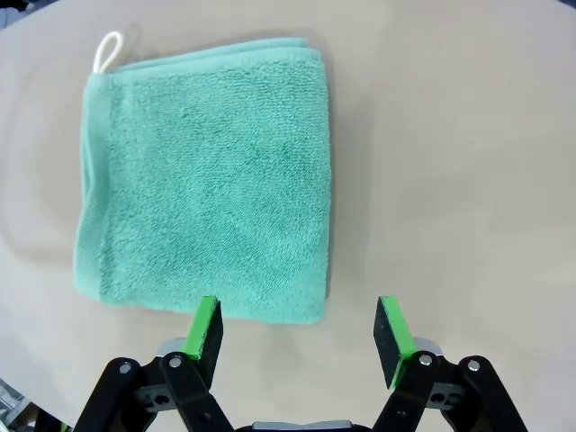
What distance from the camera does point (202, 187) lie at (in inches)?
7.60

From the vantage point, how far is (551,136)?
0.16m

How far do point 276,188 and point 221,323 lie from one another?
8.2 centimetres

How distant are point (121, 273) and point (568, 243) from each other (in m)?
0.32

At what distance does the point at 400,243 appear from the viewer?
20.3 cm

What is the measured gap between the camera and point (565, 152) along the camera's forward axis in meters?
0.16

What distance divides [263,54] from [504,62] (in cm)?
15.1

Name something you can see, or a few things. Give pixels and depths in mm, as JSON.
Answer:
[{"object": "towel", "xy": [207, 180], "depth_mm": 191}]

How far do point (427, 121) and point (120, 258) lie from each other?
214mm

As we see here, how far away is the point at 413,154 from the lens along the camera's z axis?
186 millimetres

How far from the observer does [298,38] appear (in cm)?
17.8

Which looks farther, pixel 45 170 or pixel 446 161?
pixel 45 170

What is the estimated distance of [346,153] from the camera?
0.19 meters

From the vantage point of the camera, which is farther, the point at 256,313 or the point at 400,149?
the point at 256,313

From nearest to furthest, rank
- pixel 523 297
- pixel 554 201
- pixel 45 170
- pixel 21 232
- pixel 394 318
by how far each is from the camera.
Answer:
1. pixel 394 318
2. pixel 554 201
3. pixel 523 297
4. pixel 45 170
5. pixel 21 232

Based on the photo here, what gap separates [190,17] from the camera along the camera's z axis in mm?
184

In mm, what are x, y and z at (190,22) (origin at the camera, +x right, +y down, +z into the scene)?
(-67, -135, 185)

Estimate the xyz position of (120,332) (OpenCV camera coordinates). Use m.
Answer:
(-0.166, 0.108, 0.278)
